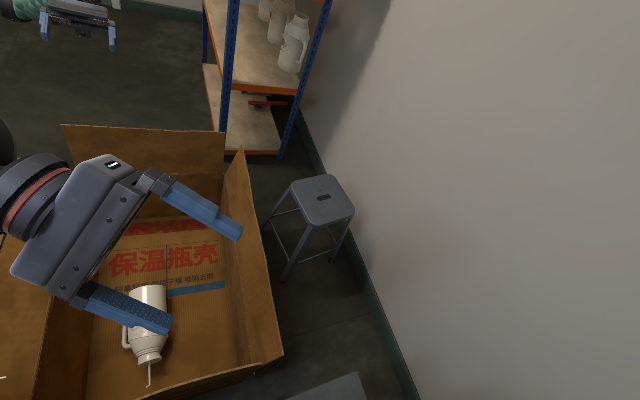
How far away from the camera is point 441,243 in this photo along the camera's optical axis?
3.663 ft

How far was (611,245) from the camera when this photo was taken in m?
0.68

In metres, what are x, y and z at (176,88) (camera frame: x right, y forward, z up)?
(-1.027, 2.066, 0.798)

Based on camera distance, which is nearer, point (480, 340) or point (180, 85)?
point (480, 340)

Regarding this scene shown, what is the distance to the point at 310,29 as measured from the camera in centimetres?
196.7

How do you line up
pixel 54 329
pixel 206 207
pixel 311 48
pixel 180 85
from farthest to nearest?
pixel 180 85, pixel 311 48, pixel 54 329, pixel 206 207

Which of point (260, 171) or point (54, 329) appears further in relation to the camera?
point (260, 171)

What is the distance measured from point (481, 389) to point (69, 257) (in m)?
1.26

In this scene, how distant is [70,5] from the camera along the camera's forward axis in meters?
0.69

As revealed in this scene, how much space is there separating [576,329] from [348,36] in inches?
61.41

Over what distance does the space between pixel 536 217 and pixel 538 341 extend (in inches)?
14.18

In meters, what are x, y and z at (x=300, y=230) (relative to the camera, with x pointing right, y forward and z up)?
(-0.116, 1.713, -0.181)

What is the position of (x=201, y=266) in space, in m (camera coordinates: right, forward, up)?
(-0.576, 1.403, -0.323)

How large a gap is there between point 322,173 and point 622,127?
1.46 meters

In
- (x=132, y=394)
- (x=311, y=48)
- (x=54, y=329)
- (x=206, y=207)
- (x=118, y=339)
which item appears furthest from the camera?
(x=311, y=48)

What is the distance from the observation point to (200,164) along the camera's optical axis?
4.173 ft

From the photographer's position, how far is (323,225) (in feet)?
3.94

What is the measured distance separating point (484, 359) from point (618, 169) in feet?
2.33

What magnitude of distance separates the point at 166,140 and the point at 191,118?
2.966 ft

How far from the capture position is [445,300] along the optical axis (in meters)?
1.12

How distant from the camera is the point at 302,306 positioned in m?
1.46

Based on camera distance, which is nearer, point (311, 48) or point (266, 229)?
point (311, 48)

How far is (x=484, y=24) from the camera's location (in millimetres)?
901
